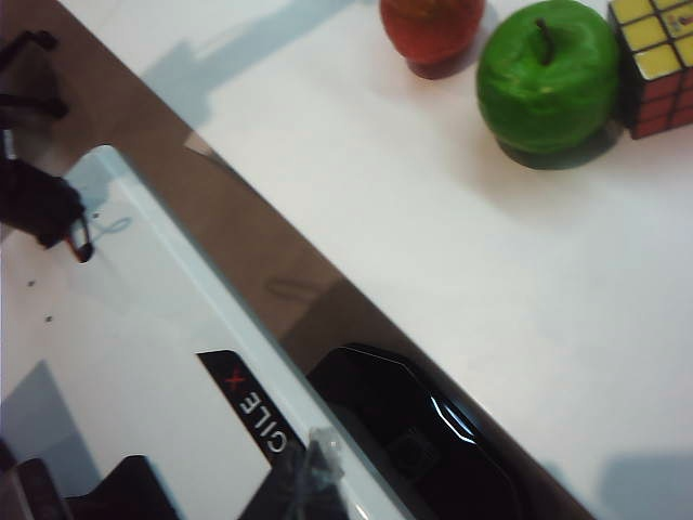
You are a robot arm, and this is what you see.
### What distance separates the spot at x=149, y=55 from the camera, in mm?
Estimated at 503 mm.

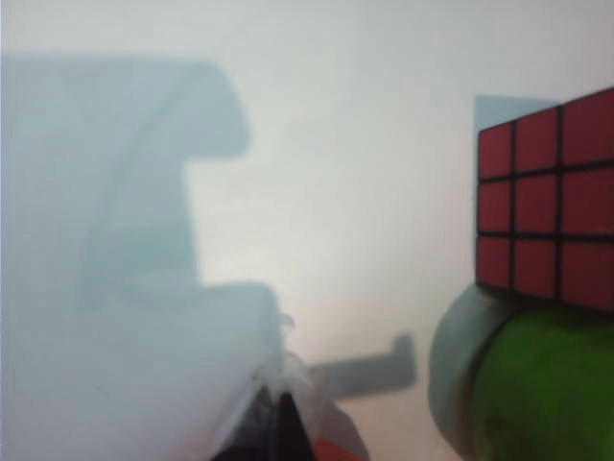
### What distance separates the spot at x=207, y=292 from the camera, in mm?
Estimated at 136 mm.

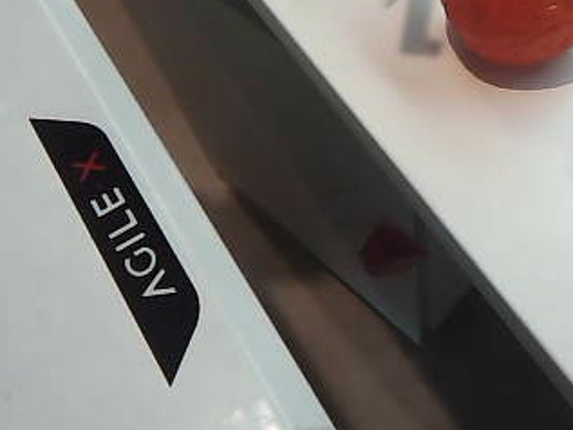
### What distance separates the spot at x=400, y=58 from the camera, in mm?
Estimated at 380 mm.

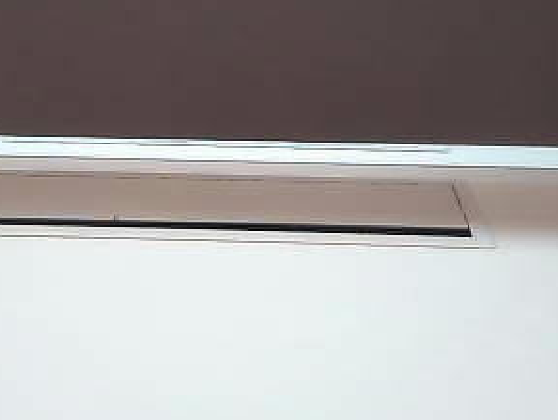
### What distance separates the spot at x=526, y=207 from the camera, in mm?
Estimated at 656 mm.

